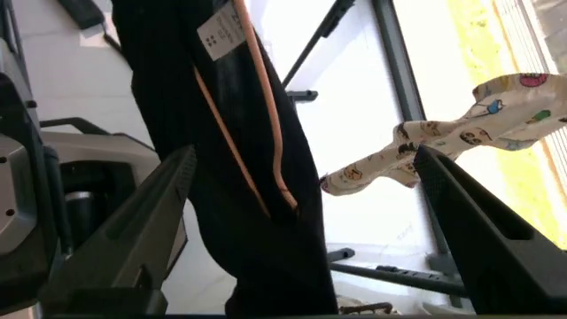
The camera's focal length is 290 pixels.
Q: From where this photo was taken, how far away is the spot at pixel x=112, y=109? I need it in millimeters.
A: 950 millimeters
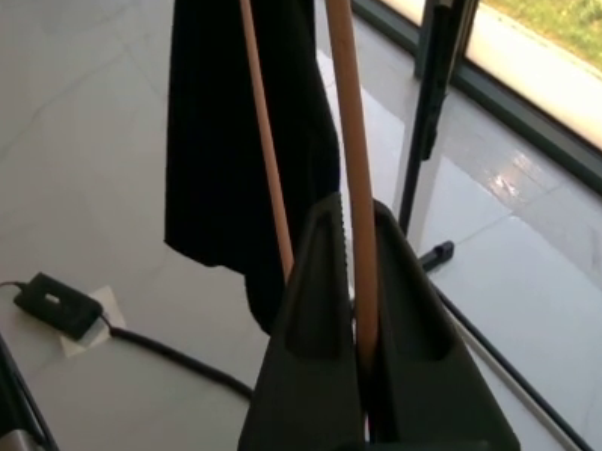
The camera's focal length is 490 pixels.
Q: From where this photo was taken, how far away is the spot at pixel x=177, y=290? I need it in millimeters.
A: 1096 millimeters
